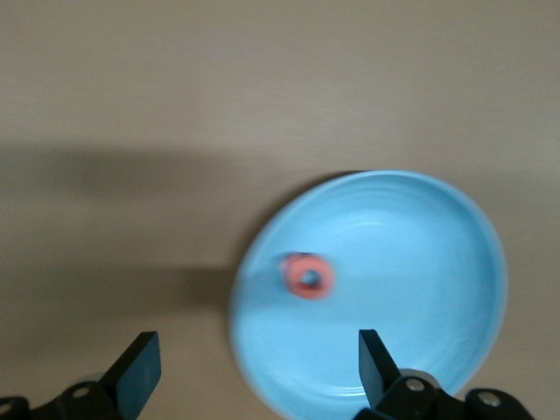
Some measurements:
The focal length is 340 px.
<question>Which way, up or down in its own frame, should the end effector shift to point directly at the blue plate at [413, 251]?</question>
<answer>Shift up.</answer>
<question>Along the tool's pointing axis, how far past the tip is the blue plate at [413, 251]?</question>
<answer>8.6 centimeters in the pointing direction.</answer>
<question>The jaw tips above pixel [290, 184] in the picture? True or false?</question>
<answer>False.</answer>
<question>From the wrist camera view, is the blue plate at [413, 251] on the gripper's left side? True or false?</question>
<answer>false</answer>
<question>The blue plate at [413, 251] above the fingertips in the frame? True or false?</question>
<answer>True.</answer>
